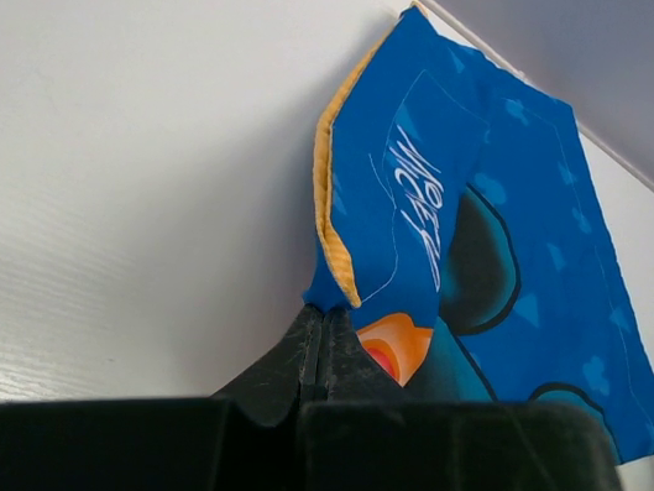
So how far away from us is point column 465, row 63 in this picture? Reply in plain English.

490 mm, roughly.

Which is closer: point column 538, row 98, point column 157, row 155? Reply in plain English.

Pretty sure it's point column 157, row 155.

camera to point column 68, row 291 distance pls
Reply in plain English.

Somewhere near 226 mm.

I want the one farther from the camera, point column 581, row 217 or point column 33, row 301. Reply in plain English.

It would be point column 581, row 217.

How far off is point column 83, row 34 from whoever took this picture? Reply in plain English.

Roughly 286 mm.

